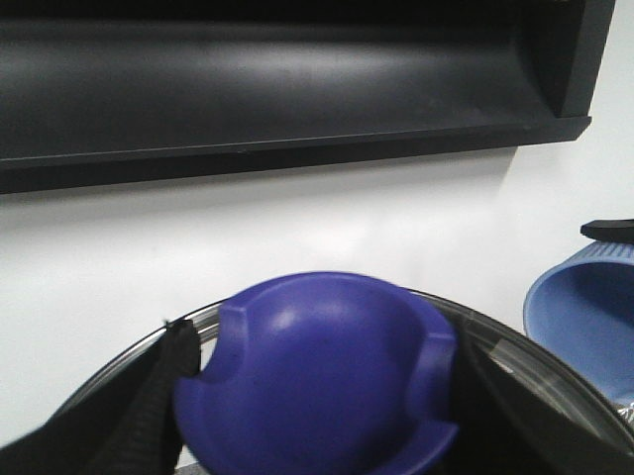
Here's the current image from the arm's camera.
<question>Depth estimate for point <581, 332>, please.
Options: 5.1 centimeters | 9.2 centimeters | 29.5 centimeters | 16.5 centimeters</question>
<answer>29.5 centimeters</answer>
<question>Find the distance between point <303, 431> and the camera.
Options: 2.4 centimeters | 4.7 centimeters | 9.5 centimeters | 18.9 centimeters</question>
<answer>9.5 centimeters</answer>
<question>Is point <161, 207> nearer than 70 centimeters to the camera or not?
Options: Yes | No</question>
<answer>Yes</answer>
